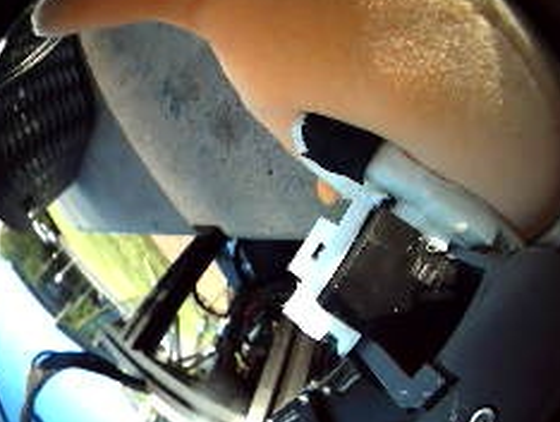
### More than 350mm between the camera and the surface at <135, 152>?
no

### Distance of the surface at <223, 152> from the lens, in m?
0.126m

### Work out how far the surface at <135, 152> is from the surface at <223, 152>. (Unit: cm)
10.6cm

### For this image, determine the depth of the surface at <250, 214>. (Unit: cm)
15.7cm

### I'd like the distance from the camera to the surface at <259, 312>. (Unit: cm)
32.5cm

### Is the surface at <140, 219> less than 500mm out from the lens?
yes

